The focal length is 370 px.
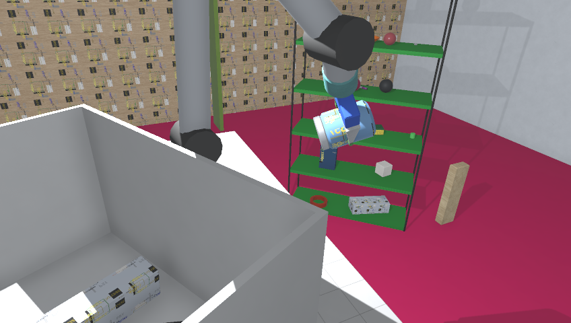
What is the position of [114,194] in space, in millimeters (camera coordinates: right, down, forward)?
(-253, 48, 551)

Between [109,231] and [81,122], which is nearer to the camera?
[81,122]

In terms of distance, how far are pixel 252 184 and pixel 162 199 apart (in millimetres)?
172

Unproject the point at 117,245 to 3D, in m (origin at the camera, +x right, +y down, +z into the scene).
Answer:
(-0.263, 0.132, 0.585)

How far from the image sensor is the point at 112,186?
1.783 ft

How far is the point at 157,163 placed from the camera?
0.441 metres

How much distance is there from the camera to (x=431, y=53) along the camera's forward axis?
5.267ft

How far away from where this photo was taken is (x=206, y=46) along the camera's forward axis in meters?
0.523

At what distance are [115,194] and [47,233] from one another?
0.105 metres

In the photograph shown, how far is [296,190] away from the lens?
2335 mm

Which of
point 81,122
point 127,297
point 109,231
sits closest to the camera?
point 127,297

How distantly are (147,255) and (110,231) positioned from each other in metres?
0.102

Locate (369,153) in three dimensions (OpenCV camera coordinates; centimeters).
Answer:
(64.5, -6.5, 287.4)

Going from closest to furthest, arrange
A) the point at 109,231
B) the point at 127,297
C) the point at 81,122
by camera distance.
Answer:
the point at 127,297 → the point at 81,122 → the point at 109,231

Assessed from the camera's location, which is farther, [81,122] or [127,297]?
[81,122]

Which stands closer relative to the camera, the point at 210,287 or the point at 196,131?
the point at 210,287

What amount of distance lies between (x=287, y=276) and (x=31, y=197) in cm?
40.1

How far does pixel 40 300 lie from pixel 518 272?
196.4cm

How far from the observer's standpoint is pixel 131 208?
532 mm

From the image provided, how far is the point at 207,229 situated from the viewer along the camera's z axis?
1.397 feet

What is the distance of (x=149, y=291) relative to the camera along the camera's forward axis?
0.482 meters

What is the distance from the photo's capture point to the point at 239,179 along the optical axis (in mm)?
357

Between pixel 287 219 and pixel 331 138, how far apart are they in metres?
0.424
